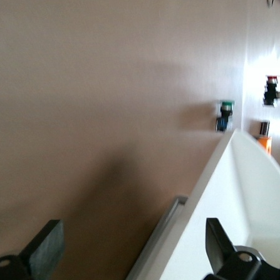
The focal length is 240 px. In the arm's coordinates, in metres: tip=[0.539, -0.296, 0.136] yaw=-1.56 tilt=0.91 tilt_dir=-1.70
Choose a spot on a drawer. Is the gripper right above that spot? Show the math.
Drawer: at (243, 192)
Where the gripper would land: (35, 178)
Offset right in the image ≈ 0.248 m
Offset up in the image ≈ -0.074 m
Image right, in the arm's axes = (cos(yaw), sin(yaw)) = (cos(-1.56), sin(-1.56)) = (0.011, -1.000)
Image up, in the arm's axes = (-sin(yaw), cos(yaw)) = (1.000, 0.011)
Move = offset right × image right + offset up × image up = 0.248 × (0.011, -1.000) + (-0.074) × (1.000, 0.011) = (-0.071, -0.249) m
Goal = tip + move = (0.539, -0.296) + (-0.071, -0.249) = (0.468, -0.545) m
Length of the move = √((-0.071)² + (-0.249)²) = 0.259 m
Lined up (within 0.02 m)? 0.259 ≥ 0.02, so no
